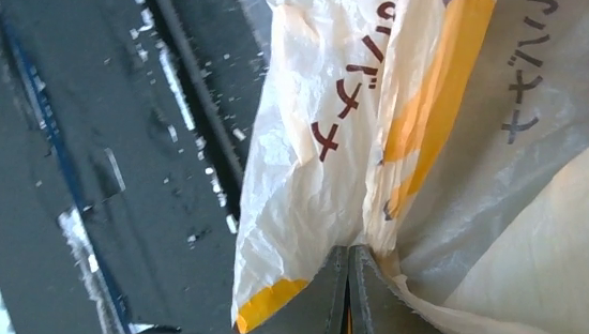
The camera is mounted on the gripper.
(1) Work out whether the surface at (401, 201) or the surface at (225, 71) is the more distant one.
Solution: The surface at (225, 71), by depth.
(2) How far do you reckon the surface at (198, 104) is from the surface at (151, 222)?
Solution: Roughly 4.8 cm in a straight line.
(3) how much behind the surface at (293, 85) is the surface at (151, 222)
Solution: Roughly 3.3 cm.
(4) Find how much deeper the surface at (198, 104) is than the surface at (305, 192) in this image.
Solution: Estimated 3.8 cm.
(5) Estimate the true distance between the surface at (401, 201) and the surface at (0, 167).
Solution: I'd say 17.3 cm.
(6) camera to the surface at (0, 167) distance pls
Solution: That's 21.2 cm.
